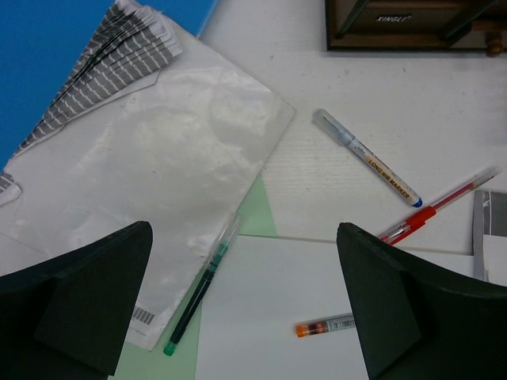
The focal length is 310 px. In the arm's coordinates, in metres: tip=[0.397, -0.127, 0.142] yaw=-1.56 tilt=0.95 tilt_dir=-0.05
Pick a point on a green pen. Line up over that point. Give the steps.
Green pen: at (231, 229)
Going straight down, the gripper lands at: (238, 220)
Gap right in the picture: about -0.006 m
Gap up in the picture: about -0.008 m
Picture right, in the arm's axes = (cos(yaw), sin(yaw)) = (cos(-1.56), sin(-1.56)) = (0.011, -1.000)
Picture up, in the arm's axes = (-sin(yaw), cos(yaw)) = (1.000, 0.011)
Move = gap right * picture right + gap up * picture up = -0.006 * (0.011, -1.000) + (-0.008) * (1.000, 0.011) = (-0.008, 0.006) m
Target = tip + move = (0.397, -0.127) + (-0.008, 0.006) = (0.389, -0.121) m
Distance to move = sqrt((-0.008)^2 + 0.006^2) = 0.010 m
Lined up before the move (within 0.02 m)? 0.010 < 0.02, so yes
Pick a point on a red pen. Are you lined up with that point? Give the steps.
Red pen: at (414, 222)
Going straight down, the gripper lands at: (238, 220)
Gap right in the picture: about 0.168 m
Gap up in the picture: about -0.002 m
Picture right, in the arm's axes = (cos(yaw), sin(yaw)) = (cos(-1.56), sin(-1.56)) = (0.011, -1.000)
Picture up, in the arm's axes = (-sin(yaw), cos(yaw)) = (1.000, 0.011)
Move = gap right * picture right + gap up * picture up = 0.168 * (0.011, -1.000) + (-0.002) * (1.000, 0.011) = (0.000, -0.168) m
Target = tip + move = (0.397, -0.127) + (0.000, -0.168) = (0.397, -0.295) m
Distance to move = sqrt(0.000^2 + (-0.168)^2) = 0.168 m
Lined up (within 0.02 m)? 0.168 >= 0.02, so no
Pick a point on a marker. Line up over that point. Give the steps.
Marker: at (322, 119)
Going straight down, the gripper lands at: (238, 220)
Gap right in the picture: about 0.080 m
Gap up in the picture: about 0.096 m
Picture right, in the arm's axes = (cos(yaw), sin(yaw)) = (cos(-1.56), sin(-1.56)) = (0.011, -1.000)
Picture up, in the arm's axes = (-sin(yaw), cos(yaw)) = (1.000, 0.011)
Move = gap right * picture right + gap up * picture up = 0.080 * (0.011, -1.000) + 0.096 * (1.000, 0.011) = (0.097, -0.079) m
Target = tip + move = (0.397, -0.127) + (0.097, -0.079) = (0.494, -0.206) m
Distance to move = sqrt(0.097^2 + (-0.079)^2) = 0.125 m
Lined up before the move (within 0.02 m)? 0.125 >= 0.02, so no
